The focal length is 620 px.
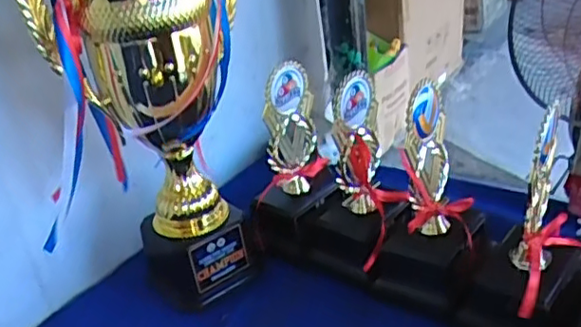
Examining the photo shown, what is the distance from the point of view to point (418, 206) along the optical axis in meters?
0.565

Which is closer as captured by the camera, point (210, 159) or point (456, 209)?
point (456, 209)

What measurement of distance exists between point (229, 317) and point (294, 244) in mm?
110

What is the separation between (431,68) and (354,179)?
1.321m

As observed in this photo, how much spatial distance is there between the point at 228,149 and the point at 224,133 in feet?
0.086

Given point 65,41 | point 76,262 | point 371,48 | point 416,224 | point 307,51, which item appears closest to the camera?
point 65,41

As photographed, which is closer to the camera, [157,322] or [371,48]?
[157,322]

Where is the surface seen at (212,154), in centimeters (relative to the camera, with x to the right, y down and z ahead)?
(-11.1, -1.3, 87.8)

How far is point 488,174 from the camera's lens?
185.6cm

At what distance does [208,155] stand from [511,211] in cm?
41.4

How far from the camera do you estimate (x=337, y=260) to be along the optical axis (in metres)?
0.628

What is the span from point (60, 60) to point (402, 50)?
1.300 meters

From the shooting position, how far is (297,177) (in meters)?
0.674

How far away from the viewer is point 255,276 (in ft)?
2.119

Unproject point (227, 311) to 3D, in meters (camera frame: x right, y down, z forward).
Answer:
(-0.061, 0.143, 0.601)

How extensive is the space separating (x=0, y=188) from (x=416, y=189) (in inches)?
14.68

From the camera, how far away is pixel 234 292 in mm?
624

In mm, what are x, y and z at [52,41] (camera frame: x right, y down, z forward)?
(-188, -97, 491)

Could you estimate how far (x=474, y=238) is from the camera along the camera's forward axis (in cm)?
59.2

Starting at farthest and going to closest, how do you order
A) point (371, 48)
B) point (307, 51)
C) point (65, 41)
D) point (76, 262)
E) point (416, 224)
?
point (371, 48) → point (307, 51) → point (76, 262) → point (416, 224) → point (65, 41)

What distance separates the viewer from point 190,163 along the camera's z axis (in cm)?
59.1

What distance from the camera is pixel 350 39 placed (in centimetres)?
79.0

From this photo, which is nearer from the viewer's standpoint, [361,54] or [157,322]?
[157,322]
